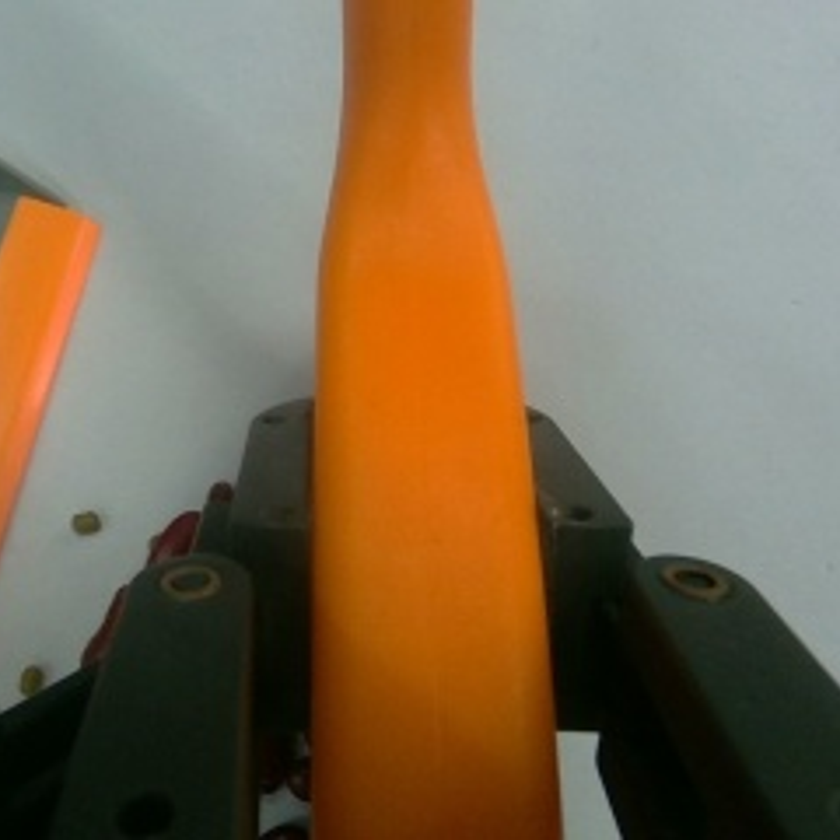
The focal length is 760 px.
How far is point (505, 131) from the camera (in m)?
0.177
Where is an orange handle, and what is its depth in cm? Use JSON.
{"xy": [435, 726], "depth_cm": 6.9}
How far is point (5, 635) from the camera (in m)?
0.133
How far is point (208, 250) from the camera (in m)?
0.161
